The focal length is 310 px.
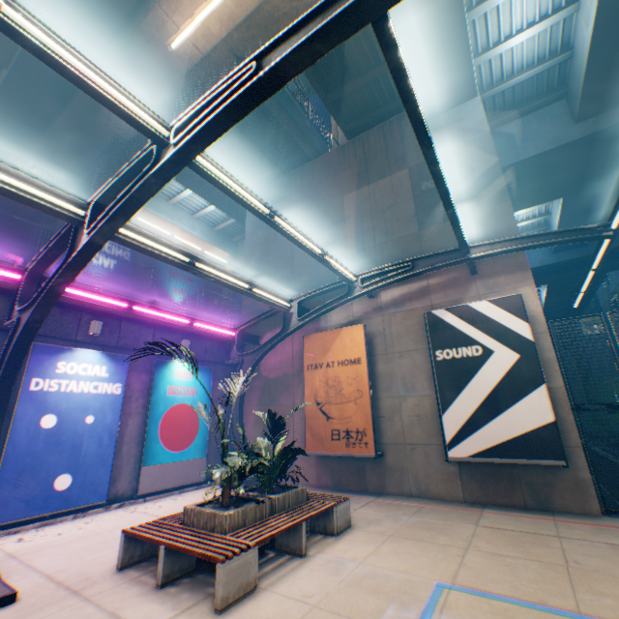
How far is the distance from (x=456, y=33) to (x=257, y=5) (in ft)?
21.1

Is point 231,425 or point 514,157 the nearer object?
point 231,425

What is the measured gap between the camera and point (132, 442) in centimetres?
1015

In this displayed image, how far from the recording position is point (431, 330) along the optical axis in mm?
9758

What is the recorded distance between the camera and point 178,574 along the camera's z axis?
5.02 meters

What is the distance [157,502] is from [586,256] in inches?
1192

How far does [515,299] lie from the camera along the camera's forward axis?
8719 mm

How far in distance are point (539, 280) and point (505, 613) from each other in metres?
27.5

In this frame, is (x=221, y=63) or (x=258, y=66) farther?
(x=221, y=63)

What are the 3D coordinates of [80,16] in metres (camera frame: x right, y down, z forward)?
(-6.46, -8.26, 8.74)

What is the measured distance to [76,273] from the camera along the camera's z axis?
6.52m

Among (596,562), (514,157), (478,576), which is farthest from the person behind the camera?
(514,157)

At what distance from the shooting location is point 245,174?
17.1 meters

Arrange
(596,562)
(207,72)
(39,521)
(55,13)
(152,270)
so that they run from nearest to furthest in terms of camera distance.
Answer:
(596,562) < (39,521) < (55,13) < (207,72) < (152,270)

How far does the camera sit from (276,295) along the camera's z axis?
457 inches

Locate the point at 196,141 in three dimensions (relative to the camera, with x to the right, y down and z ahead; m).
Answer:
(-1.73, -2.58, 4.76)

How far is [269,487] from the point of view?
22.8ft

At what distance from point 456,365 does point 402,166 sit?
8541mm

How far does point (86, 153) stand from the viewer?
12078 mm

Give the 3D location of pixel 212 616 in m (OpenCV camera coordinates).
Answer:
(-1.27, 4.01, 4.04)

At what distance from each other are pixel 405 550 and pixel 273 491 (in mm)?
2937

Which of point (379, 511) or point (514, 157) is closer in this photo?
point (379, 511)

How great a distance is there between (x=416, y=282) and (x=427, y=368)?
309cm
